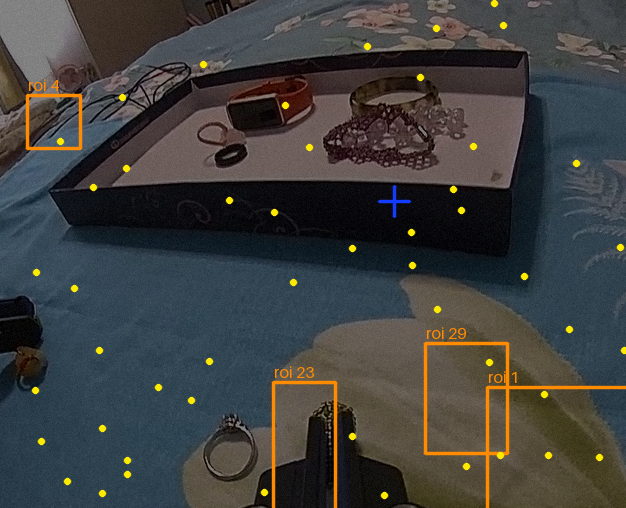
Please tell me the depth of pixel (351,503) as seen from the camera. 7.7 centimetres.
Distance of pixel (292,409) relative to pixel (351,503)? 6.8 centimetres.
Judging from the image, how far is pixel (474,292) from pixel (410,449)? 6.7 centimetres.
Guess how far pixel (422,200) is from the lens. 17.1 centimetres.
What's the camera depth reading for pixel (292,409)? 14.4 centimetres.
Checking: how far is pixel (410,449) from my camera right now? 12.1 centimetres.
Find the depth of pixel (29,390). 18.4 centimetres.
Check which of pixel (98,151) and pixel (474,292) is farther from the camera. Pixel (98,151).
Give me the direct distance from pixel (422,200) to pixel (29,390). 19.9 centimetres.
